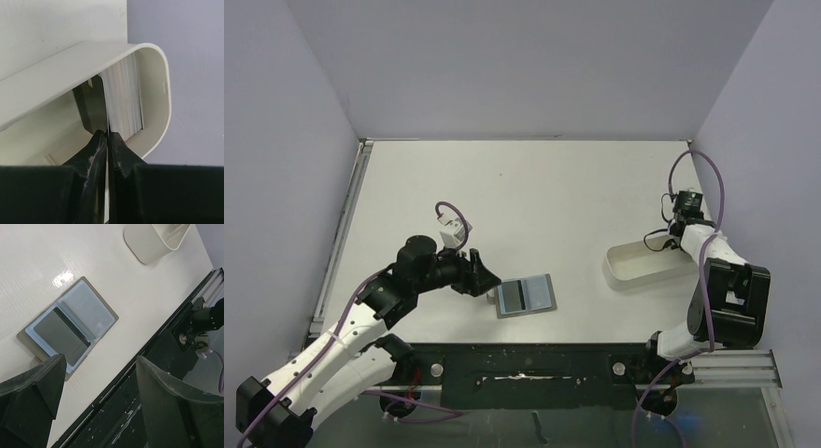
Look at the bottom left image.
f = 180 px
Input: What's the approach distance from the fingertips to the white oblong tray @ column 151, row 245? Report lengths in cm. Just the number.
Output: 31.2
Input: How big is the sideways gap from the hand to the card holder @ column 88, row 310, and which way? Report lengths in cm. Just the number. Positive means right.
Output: -2.9
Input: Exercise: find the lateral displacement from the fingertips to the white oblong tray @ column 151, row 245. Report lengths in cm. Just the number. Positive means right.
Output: +9.5
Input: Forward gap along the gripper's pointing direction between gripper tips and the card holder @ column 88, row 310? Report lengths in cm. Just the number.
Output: 15.4
